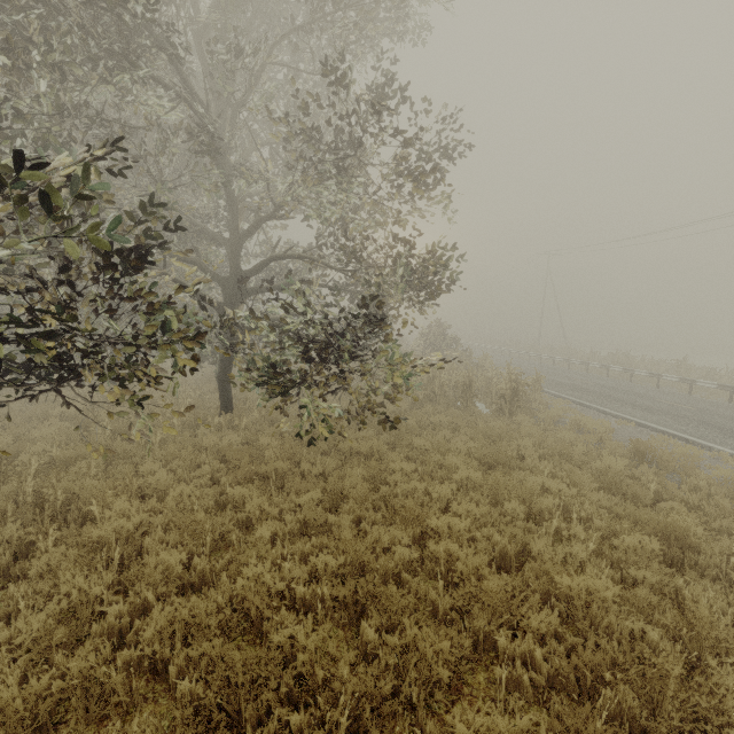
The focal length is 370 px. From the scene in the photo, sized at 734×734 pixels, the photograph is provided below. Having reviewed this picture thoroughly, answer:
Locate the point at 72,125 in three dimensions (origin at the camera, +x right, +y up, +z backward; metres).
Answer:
(-4.86, 3.99, -6.06)

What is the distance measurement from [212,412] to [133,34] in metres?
9.51

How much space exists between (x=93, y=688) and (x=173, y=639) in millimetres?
718

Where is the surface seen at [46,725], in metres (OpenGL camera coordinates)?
(-2.71, -3.03, -3.10)

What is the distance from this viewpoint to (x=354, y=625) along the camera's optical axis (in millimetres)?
4305

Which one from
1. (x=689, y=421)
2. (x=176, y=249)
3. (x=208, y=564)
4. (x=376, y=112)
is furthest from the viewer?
(x=689, y=421)

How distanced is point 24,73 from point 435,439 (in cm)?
1062

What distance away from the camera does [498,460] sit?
8.77 metres

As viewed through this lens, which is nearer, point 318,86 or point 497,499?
point 497,499

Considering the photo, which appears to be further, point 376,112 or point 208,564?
point 376,112

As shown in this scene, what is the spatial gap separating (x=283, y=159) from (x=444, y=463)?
11.7m

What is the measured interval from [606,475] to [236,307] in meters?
10.7

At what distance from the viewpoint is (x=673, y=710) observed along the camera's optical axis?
2973 mm

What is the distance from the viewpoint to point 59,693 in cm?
332

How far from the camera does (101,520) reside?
5789 mm

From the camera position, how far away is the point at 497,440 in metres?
9.95

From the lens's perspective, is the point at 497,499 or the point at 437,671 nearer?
the point at 437,671

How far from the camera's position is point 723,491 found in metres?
7.37

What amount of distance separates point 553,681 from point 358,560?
2.45 metres

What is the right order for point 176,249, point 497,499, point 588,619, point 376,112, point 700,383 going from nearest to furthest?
point 588,619 < point 376,112 < point 497,499 < point 176,249 < point 700,383

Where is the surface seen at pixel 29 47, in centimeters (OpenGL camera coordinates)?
(-468, 443, -509)

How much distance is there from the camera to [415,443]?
952cm

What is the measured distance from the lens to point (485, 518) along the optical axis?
6.31 meters
